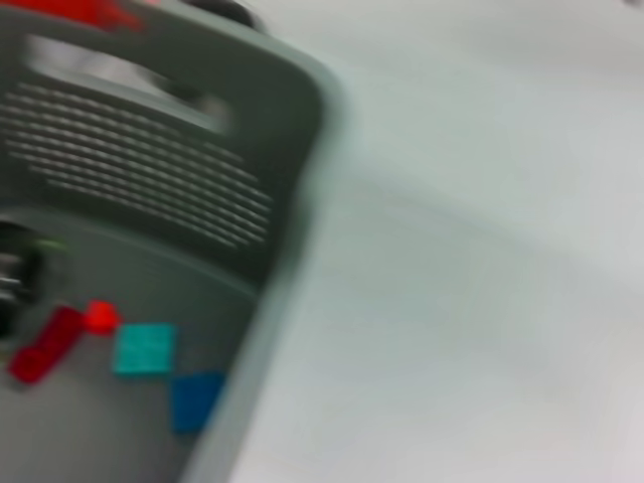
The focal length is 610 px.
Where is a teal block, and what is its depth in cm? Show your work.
Pixel: (144, 348)
Edges: (115, 349), (174, 349)
Size in the image = 174 - 115 = 59 px
Actual size ≈ 3.5 cm
Depth = focal length × actual size / size in the image = 610 × 3.5 / 59 = 36.2 cm
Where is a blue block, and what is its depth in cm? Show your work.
Pixel: (193, 399)
Edges: (197, 373), (197, 432)
Size in the image = 432 - 373 = 59 px
Actual size ≈ 3.4 cm
Depth = focal length × actual size / size in the image = 610 × 3.4 / 59 = 35.2 cm
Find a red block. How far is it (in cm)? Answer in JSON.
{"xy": [45, 345], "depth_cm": 36.6}
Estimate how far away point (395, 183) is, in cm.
48.2
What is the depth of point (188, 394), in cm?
36.2
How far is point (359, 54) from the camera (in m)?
0.563
